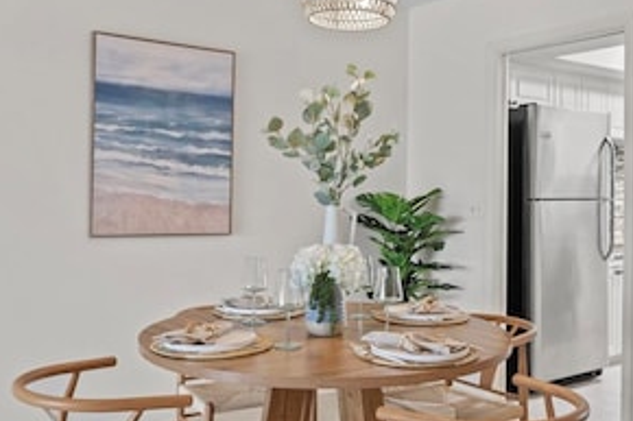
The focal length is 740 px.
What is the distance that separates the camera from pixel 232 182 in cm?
415

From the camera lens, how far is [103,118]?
12.2ft

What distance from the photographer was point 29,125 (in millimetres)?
3558

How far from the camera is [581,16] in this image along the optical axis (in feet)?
12.2

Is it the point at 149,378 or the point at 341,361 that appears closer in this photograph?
the point at 341,361

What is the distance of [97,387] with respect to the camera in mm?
3797

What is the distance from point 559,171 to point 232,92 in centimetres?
212

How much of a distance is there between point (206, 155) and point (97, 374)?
125cm

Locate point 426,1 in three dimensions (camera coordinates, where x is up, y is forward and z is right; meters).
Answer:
(1.32, 4.62, 0.70)

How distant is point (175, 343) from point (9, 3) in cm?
216

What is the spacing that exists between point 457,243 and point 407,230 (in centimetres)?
35

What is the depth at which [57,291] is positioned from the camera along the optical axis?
3.67 m

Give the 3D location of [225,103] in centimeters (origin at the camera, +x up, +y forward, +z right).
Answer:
(59, 408, -49)

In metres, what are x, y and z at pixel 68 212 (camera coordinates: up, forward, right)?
(-0.01, 3.68, -1.21)

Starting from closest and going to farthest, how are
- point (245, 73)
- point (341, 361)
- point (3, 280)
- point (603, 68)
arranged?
point (341, 361), point (3, 280), point (245, 73), point (603, 68)

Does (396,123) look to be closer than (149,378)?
No

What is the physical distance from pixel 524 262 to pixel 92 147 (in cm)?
262

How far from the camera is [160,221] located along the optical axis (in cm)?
391

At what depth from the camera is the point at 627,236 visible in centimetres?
352

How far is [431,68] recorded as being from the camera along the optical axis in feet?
15.4

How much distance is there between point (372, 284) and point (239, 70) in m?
2.08

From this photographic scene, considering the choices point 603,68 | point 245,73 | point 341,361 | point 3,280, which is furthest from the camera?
point 603,68

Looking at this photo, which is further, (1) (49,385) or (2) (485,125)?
(2) (485,125)
